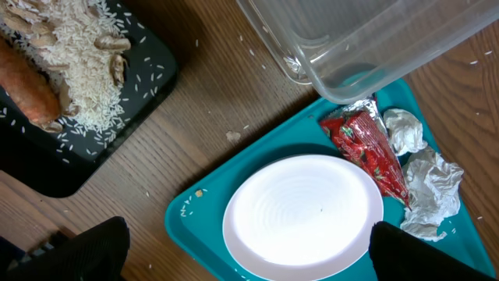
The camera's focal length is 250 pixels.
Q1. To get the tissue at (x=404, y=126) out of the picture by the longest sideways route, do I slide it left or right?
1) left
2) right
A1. 1

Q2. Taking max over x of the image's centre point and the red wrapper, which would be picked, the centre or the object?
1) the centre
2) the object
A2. 2

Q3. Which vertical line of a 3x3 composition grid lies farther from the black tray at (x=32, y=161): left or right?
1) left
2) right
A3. 2

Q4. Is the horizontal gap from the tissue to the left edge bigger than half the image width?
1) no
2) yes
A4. 2

